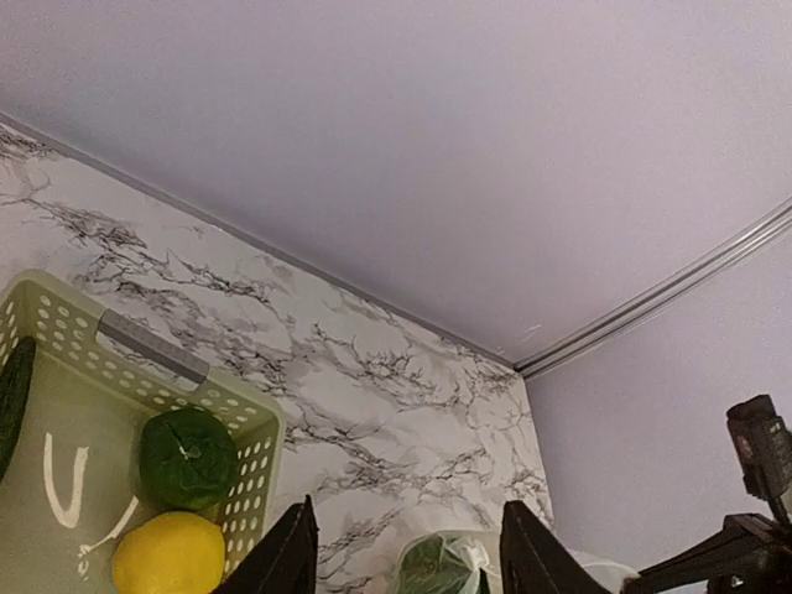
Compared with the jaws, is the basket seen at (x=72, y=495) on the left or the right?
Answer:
The basket seen at (x=72, y=495)? left.
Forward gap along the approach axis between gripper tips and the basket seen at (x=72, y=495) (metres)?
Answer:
I'd say 0.066 metres.
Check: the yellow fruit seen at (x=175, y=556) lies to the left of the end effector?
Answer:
yes
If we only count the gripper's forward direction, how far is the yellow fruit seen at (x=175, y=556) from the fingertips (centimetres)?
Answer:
5.1 centimetres more.
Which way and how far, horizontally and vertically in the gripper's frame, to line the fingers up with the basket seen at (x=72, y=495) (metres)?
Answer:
The gripper should go 0.226 metres left and 0.114 metres down.
